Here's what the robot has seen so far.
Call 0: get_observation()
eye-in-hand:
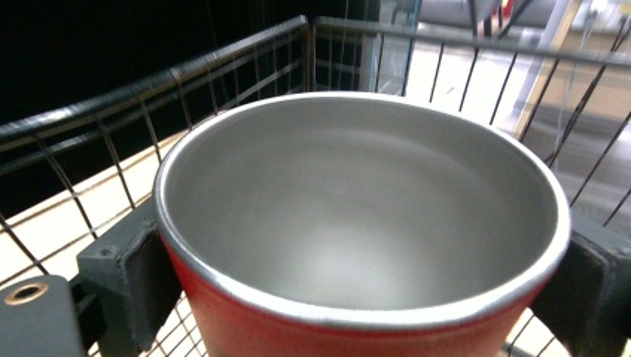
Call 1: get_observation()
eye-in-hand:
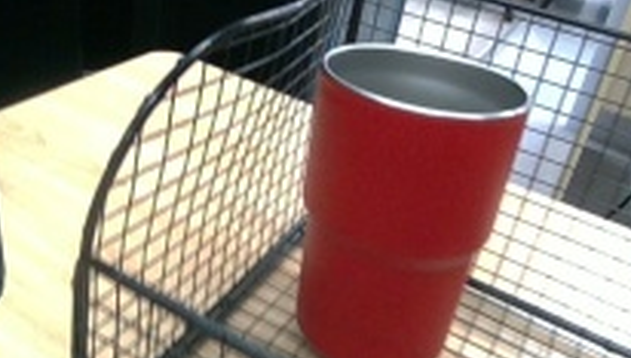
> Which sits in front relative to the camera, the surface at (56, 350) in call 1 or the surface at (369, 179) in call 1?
The surface at (369, 179) in call 1
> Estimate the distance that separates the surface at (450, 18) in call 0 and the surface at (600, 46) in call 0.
Around 73.4 inches
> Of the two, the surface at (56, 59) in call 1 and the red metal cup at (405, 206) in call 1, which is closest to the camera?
The red metal cup at (405, 206) in call 1
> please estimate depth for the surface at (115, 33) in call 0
Around 34.9 inches
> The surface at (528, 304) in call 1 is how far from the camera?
Around 15.1 inches
